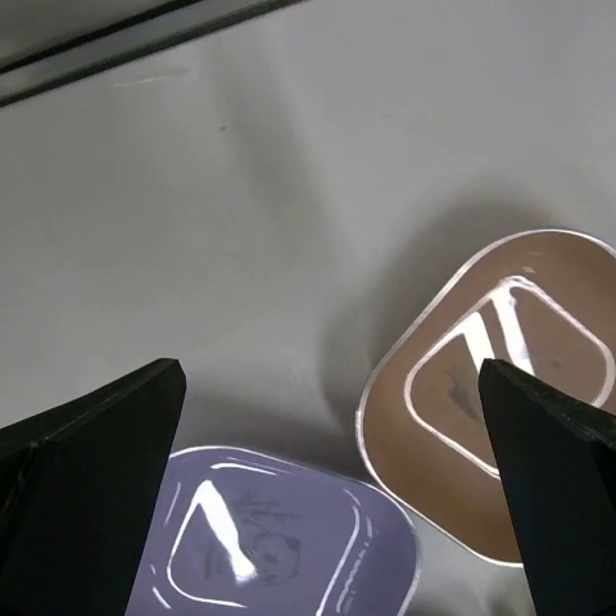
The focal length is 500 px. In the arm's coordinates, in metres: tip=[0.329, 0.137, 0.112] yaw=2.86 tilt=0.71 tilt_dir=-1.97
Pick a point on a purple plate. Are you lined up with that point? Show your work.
Purple plate: at (258, 535)
Where the gripper would land if lowered straight down: (315, 311)
Error right in the image ≈ -0.032 m
Error up in the image ≈ -0.120 m
Image right, in the arm's axes = (cos(yaw), sin(yaw)) = (cos(2.86), sin(2.86)) = (-0.961, 0.278)
Image up, in the arm's axes = (-sin(yaw), cos(yaw)) = (-0.278, -0.961)
Move = error right × image right + error up × image up = -0.032 × (-0.961, 0.278) + (-0.120) × (-0.278, -0.961) = (0.064, 0.106) m
Goal = tip + move = (0.329, 0.137) + (0.064, 0.106) = (0.393, 0.243) m
Distance to move = √(0.064² + 0.106²) = 0.124 m
Lined up (within 0.02 m)? 0.124 ≥ 0.02, so no
